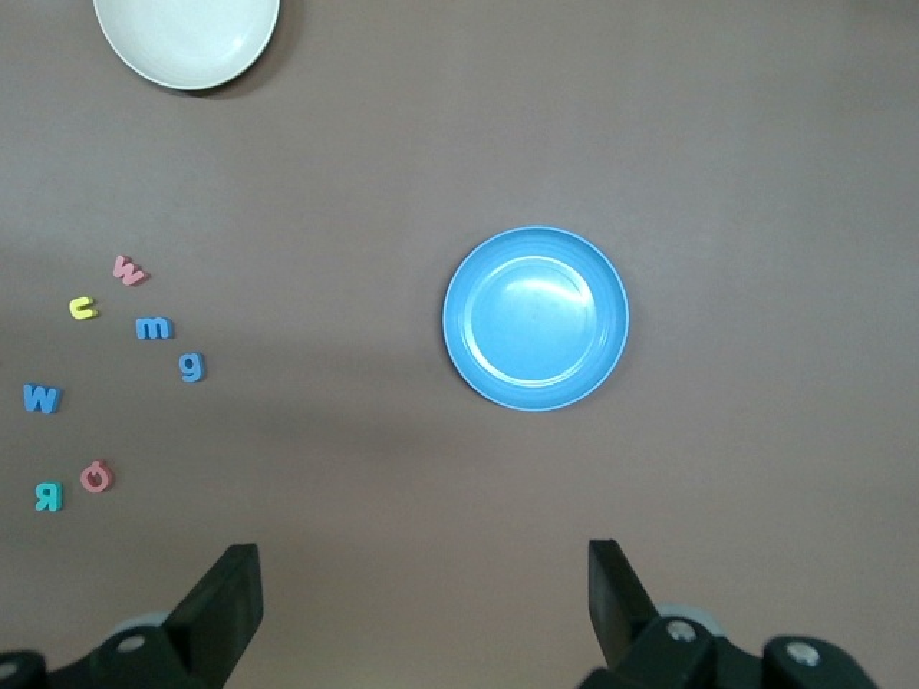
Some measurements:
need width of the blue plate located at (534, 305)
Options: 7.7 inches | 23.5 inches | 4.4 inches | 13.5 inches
7.7 inches
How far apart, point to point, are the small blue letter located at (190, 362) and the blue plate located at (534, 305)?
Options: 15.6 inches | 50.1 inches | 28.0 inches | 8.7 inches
15.6 inches
